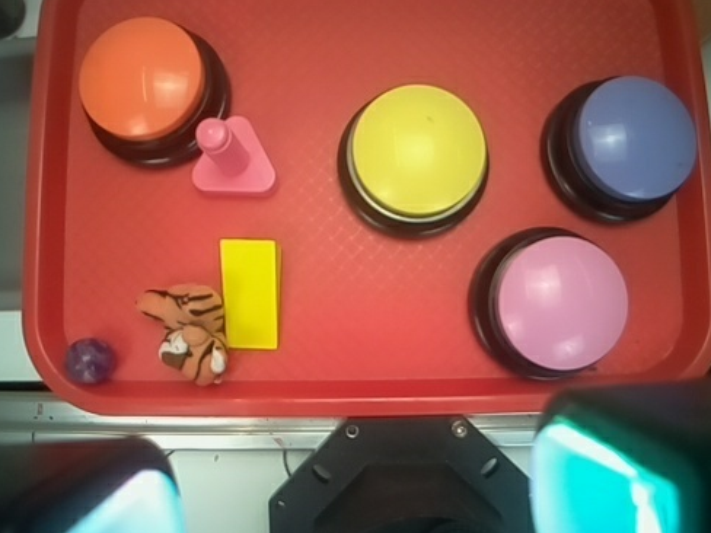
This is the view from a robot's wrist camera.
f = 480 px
Tell me the distance between the spot at pixel (647, 261) and the spot at pixel (385, 401). Measure in centimeters. A rough figure will do. Answer in JSON.

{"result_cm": 18}

What is the distance between the spot at pixel (111, 57) and the pink button at (560, 305), measured point to point? Measure in centimeters. A rough figure will do. Answer in JSON.

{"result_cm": 27}

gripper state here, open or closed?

open

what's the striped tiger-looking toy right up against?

the yellow rectangular block

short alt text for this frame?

Colourful buttons and small toys on a red tray

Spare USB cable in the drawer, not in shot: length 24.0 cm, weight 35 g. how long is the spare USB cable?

The spare USB cable is 24.0 cm long.

What's the camera depth reading for the spot at pixel (647, 261)? Measure in centimeters. A rough figure will do. Answer in JSON.

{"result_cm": 28}

